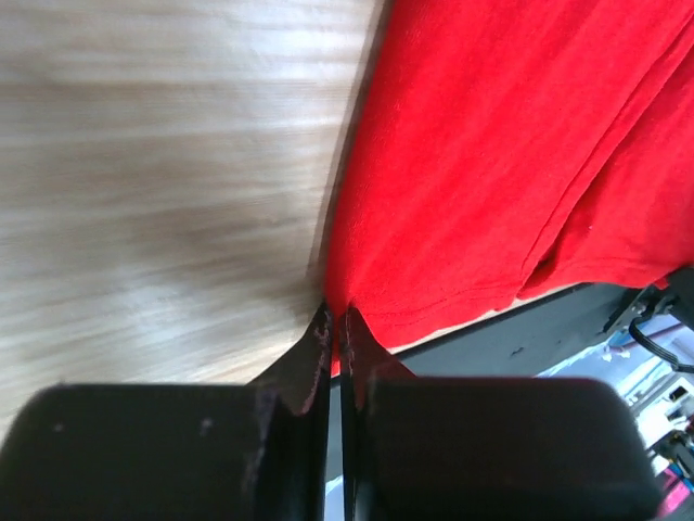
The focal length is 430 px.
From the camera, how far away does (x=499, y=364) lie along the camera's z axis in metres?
0.288

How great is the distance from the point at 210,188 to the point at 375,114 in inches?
1.68

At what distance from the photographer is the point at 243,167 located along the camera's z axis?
0.317 ft

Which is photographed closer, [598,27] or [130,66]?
[130,66]

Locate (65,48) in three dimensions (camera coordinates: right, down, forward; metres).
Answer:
(-0.045, -0.034, 0.067)

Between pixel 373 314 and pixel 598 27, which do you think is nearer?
pixel 598 27

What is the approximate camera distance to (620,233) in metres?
0.221

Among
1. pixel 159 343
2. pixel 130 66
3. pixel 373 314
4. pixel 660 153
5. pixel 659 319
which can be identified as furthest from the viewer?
pixel 659 319

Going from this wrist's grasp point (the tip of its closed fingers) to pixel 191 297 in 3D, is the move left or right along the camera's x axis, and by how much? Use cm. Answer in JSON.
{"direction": "left", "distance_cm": 3.9}

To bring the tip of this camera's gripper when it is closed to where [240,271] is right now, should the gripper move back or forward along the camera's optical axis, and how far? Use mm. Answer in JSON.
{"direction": "back", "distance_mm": 32}

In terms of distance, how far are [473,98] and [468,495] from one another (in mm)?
111

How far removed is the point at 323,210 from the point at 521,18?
0.070m

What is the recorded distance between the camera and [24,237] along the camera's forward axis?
82 mm

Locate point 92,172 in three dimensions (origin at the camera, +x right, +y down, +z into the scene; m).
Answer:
(-0.049, -0.017, 0.081)

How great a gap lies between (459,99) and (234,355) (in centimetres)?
10.4

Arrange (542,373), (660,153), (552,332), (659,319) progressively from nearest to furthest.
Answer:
1. (660,153)
2. (552,332)
3. (542,373)
4. (659,319)

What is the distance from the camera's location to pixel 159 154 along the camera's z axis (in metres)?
0.085

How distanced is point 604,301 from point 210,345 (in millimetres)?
303

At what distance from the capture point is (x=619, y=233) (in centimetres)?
22.0

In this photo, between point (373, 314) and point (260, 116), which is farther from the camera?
point (373, 314)

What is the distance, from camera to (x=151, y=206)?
0.091 m

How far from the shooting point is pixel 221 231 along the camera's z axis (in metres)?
0.105

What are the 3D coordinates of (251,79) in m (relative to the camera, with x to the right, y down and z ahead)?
(-0.019, -0.036, 0.084)

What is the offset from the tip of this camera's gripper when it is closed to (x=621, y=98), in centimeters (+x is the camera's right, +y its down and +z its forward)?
(10.1, -7.7, 0.1)

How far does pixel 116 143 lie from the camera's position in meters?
0.080

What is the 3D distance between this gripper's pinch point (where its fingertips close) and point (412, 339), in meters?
0.052

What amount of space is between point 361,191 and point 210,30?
5.4 cm
